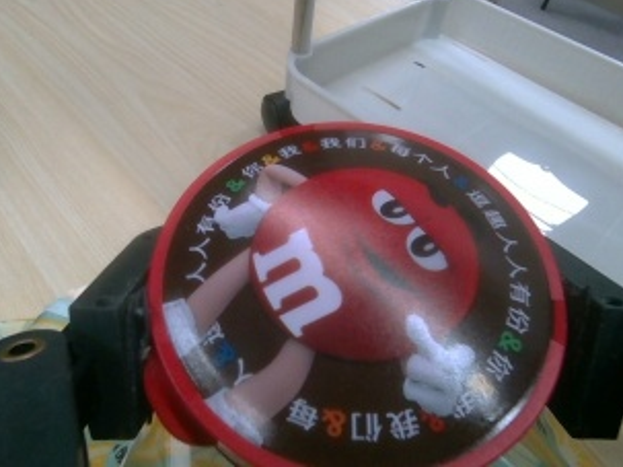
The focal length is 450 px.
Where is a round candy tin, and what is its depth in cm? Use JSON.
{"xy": [354, 291], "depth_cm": 7.3}
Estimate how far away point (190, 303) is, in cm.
7.1
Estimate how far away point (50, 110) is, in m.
0.35
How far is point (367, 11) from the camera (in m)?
0.50
